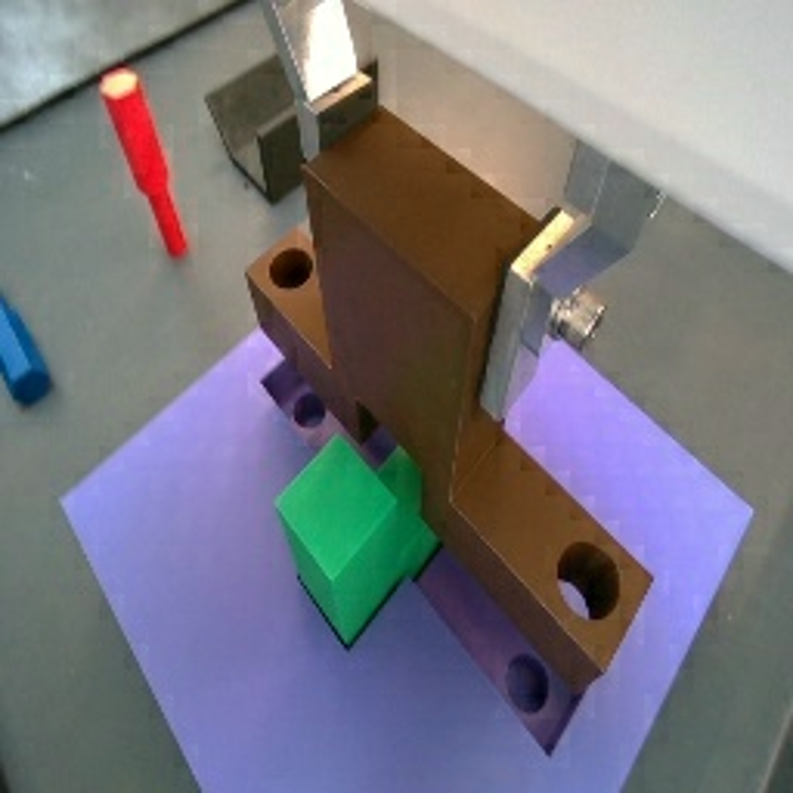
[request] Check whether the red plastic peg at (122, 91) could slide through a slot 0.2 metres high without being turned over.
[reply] yes
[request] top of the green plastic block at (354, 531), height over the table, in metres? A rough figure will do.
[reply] 0.11 metres
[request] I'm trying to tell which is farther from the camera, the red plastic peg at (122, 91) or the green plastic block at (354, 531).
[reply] the red plastic peg
